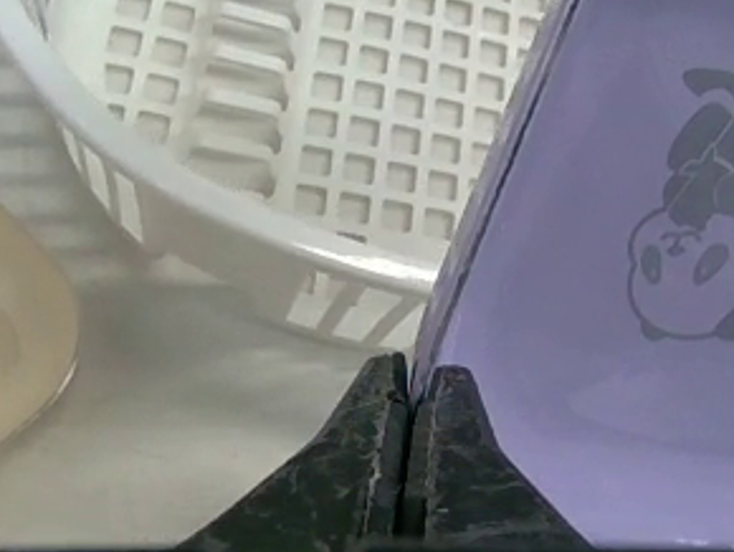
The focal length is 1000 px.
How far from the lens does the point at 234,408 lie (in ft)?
1.508

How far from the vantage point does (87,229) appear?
18.72 inches

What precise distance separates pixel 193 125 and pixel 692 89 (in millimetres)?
367

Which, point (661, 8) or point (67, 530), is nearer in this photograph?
point (661, 8)

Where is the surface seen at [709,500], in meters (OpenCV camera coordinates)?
(0.068, 0.044, 0.190)

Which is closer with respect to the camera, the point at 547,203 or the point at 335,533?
the point at 335,533

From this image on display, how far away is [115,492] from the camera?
437 millimetres

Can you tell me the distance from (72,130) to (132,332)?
6.32 inches

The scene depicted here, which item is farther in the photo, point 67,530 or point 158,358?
point 158,358

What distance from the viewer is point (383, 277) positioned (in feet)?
1.054

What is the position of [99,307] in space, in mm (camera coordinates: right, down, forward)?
(-120, 14, 465)

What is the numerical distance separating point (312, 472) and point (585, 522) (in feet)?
0.313

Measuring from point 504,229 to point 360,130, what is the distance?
36.5cm

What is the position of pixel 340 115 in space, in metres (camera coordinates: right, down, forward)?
(-0.013, -0.082, 0.514)

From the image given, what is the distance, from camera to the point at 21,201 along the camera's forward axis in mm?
474

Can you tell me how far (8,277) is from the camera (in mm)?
458

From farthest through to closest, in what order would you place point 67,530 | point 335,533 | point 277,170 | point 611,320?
point 277,170
point 67,530
point 611,320
point 335,533

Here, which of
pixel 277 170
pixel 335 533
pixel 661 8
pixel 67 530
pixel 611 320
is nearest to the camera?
pixel 335 533

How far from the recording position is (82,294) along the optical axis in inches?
18.31

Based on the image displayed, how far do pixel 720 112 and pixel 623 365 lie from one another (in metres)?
0.048

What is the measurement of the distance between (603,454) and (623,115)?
0.064 metres

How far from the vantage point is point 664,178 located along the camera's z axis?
166 millimetres

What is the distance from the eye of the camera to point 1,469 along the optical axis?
1.418ft
